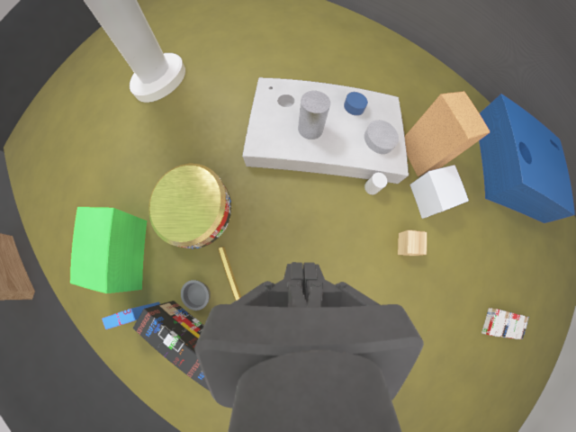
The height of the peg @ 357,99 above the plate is 14 mm.
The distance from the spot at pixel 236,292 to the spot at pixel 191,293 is 50 mm.
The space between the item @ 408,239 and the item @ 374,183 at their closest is 52 mm.
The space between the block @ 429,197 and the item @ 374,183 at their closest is 44 mm.
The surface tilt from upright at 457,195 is 90°.
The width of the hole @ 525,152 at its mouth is 33 mm.
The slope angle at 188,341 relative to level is 89°.
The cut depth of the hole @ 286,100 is 15 mm.
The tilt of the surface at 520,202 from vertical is 0°.
